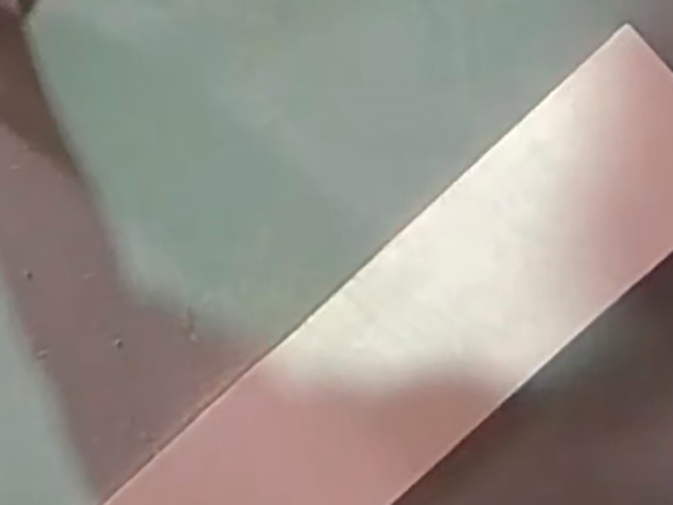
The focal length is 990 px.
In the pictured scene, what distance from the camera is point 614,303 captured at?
60.4cm

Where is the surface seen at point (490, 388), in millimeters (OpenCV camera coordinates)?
(97, 86, 612)

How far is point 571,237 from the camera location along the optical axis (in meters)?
0.60

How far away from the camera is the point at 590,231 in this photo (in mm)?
600

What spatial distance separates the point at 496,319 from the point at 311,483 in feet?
0.52

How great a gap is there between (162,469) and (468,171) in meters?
0.27

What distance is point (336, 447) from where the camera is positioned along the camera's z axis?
62.7 centimetres

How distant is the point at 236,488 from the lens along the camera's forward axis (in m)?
0.63

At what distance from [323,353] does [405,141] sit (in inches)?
5.58

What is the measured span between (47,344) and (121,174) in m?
0.12

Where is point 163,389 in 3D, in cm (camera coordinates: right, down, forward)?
(-10.9, 8.8, 63.6)

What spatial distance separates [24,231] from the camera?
0.64 m

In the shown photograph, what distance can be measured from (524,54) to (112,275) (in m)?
0.29

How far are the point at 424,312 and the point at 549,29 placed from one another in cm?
19.2

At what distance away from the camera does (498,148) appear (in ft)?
1.99

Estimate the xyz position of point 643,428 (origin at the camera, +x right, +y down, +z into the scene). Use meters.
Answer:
(0.195, 0.112, 0.608)

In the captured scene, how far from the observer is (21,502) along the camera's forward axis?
0.67 m

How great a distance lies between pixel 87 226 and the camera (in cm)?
63.9
